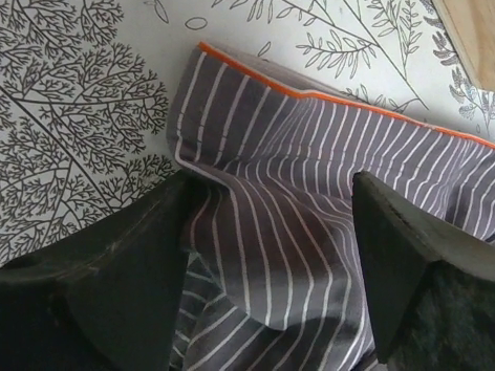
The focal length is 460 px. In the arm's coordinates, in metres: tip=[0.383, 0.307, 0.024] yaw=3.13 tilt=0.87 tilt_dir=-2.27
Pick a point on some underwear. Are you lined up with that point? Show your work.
Underwear: at (298, 172)
Spot straight below the gripper: (266, 174)
Gap right in the picture ≈ 0.019 m
Gap up in the picture ≈ -0.005 m
Picture right, in the arm's axes = (cos(yaw), sin(yaw)) = (cos(3.13), sin(3.13)) = (-1.000, 0.012)
Picture up, in the arm's axes = (-sin(yaw), cos(yaw)) = (-0.012, -1.000)
Move = gap right × picture right + gap up × picture up = 0.019 × (-1.000, 0.012) + (-0.005) × (-0.012, -1.000) = (-0.019, 0.005) m
Goal = tip + move = (0.383, 0.307) + (-0.019, 0.005) = (0.364, 0.312) m
Distance to move = √((-0.019)² + 0.005²) = 0.01965 m
Lined up (within 0.02 m)? 0.01965 < 0.02, so yes
